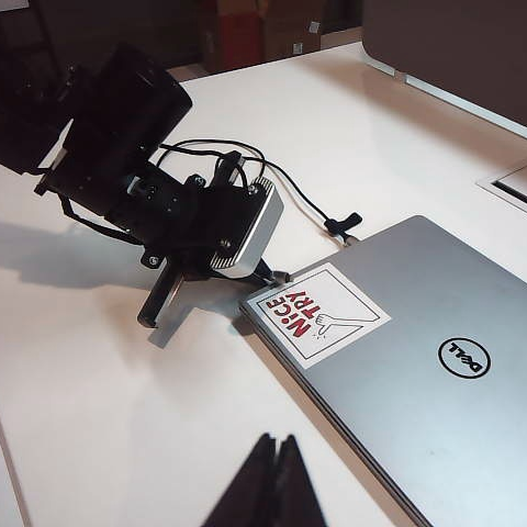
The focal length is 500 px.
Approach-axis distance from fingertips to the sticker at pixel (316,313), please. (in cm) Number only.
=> 27.9
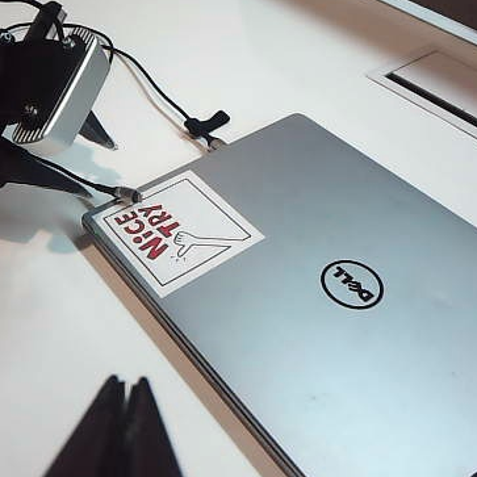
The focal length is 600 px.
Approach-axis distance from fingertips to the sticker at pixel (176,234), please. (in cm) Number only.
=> 27.6
